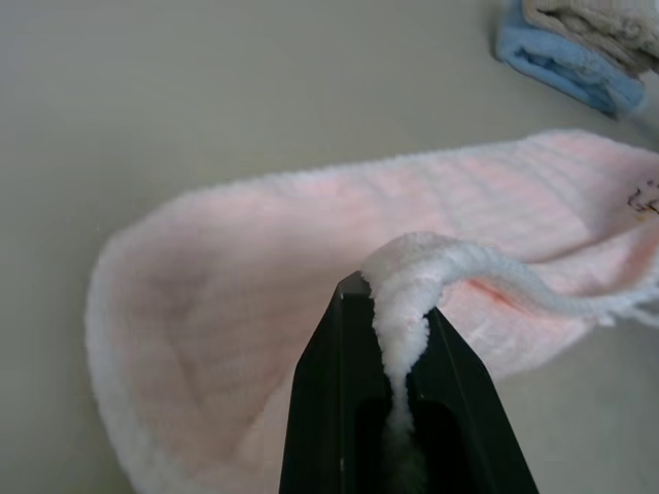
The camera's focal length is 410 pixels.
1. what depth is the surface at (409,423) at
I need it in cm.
6.1
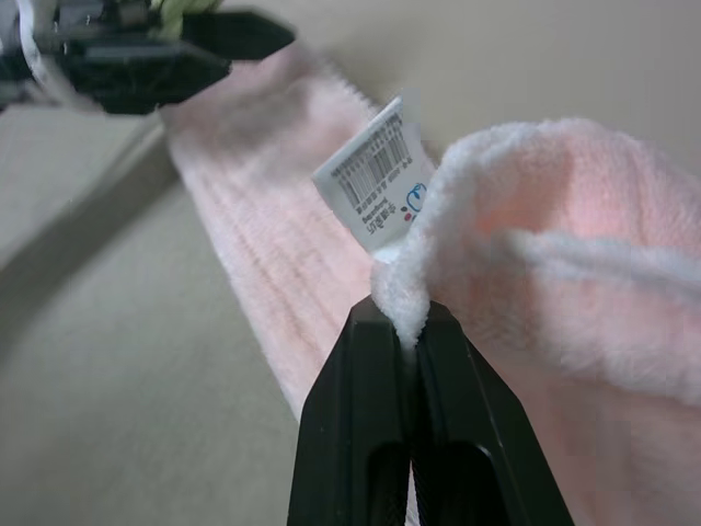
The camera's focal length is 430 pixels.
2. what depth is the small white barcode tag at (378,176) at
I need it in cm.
11.3
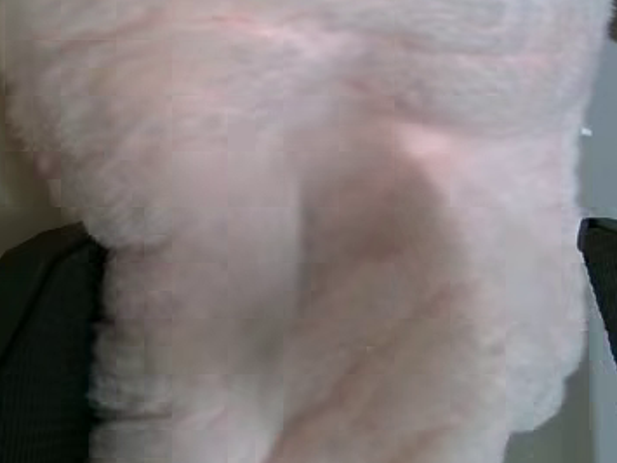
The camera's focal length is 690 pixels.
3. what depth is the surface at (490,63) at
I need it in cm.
10.9
